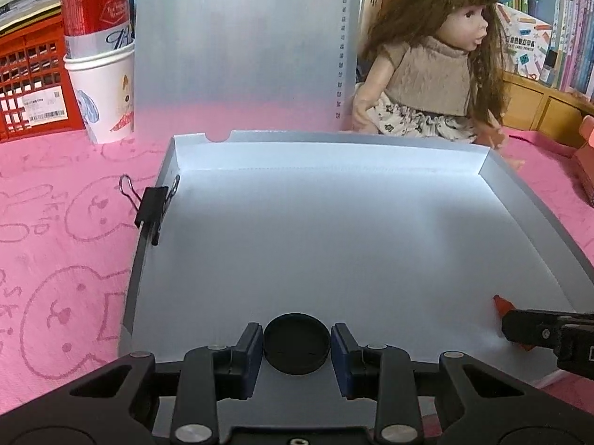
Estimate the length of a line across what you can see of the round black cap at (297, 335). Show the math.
Physical span ≈ 3.0 cm
Edges: (297, 313), (297, 375)
Apparent span = 375 − 313 = 62 px
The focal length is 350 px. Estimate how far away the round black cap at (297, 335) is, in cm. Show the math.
Distance = focal length × physical span ÷ apparent span = 350 × 3.0 ÷ 62 = 16.9 cm
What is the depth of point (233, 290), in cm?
19.2
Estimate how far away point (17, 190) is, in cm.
24.5
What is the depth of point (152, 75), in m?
0.287
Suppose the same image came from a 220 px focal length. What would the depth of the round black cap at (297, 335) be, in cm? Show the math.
Distance = focal length × physical span ÷ apparent span = 220 × 3.0 ÷ 62 = 10.6 cm
